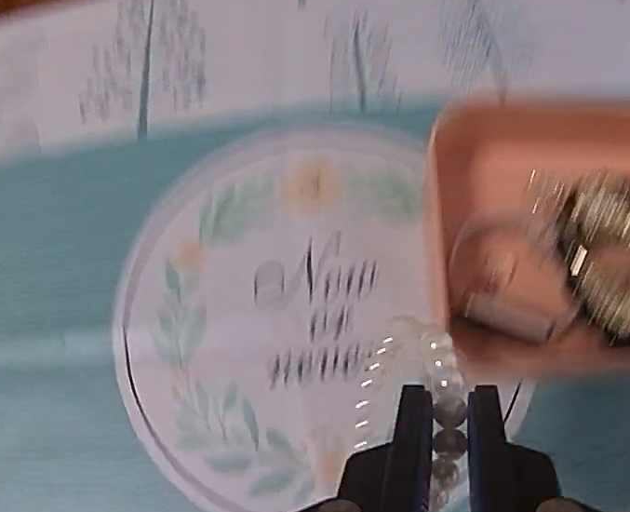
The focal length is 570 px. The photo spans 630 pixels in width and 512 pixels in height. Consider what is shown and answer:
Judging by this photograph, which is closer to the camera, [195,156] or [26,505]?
[26,505]

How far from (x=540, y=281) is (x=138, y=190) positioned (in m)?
0.21

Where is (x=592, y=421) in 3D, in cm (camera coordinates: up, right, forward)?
(-7.6, 12.2, 22.8)

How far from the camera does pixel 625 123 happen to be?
0.26 meters

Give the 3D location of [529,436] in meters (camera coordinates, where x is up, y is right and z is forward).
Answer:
(-0.081, 0.092, 0.230)

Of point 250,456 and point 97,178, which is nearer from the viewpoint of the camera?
point 250,456

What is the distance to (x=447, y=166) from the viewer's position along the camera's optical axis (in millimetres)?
264

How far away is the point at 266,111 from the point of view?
12.05 inches

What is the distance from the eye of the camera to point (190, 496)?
23.4 centimetres

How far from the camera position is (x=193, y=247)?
279 millimetres

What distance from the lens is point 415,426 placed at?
0.335ft

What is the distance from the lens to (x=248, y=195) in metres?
0.29

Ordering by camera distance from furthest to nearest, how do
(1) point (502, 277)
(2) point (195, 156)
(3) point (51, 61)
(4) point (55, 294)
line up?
(3) point (51, 61) > (2) point (195, 156) > (4) point (55, 294) > (1) point (502, 277)

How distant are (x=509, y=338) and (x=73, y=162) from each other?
0.25 meters

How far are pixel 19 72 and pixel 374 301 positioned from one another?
28.6 cm

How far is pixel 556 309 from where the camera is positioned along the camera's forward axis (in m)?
0.25

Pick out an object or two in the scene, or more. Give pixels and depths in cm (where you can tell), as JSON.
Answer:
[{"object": "printed tablecloth", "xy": [3, 408], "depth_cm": 25.7}, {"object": "clear bead bracelet", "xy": [417, 343]}]

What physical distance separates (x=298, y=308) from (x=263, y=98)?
0.12 metres
